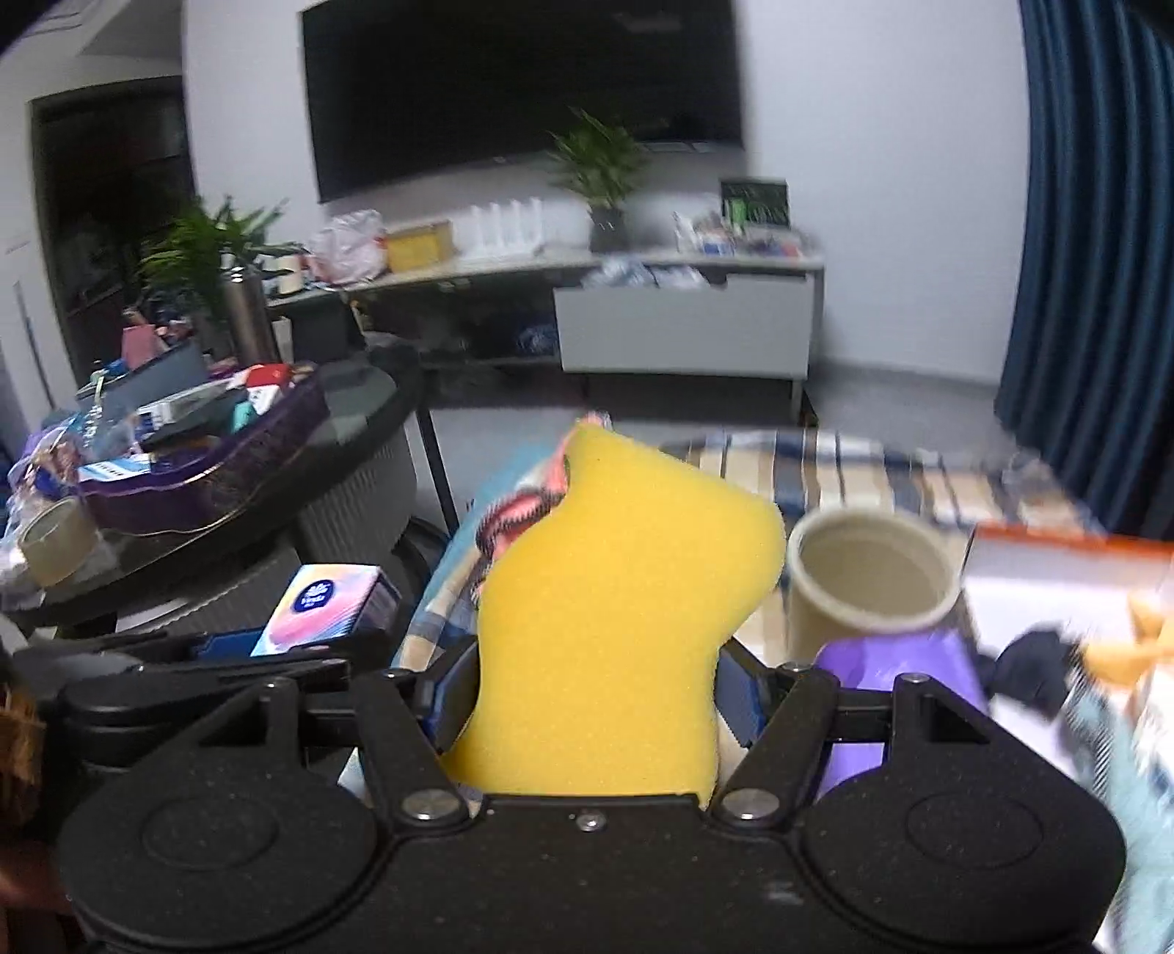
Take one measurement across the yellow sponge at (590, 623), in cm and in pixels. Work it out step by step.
Actual span ≈ 5.5 cm
Opposite edges: (483, 590), (716, 662)
Span in the image = √((716 − 483)² + (662 − 590)²) = 244 px
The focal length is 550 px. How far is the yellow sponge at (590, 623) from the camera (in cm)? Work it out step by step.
Depth = focal length × actual span ÷ span in the image = 550 × 5.5 ÷ 244 = 12.4 cm
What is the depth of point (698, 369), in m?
1.233
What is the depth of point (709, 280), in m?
1.185
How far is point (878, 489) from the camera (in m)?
0.445
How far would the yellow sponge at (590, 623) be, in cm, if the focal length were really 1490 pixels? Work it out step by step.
Depth = focal length × actual span ÷ span in the image = 1490 × 5.5 ÷ 244 = 33.6 cm
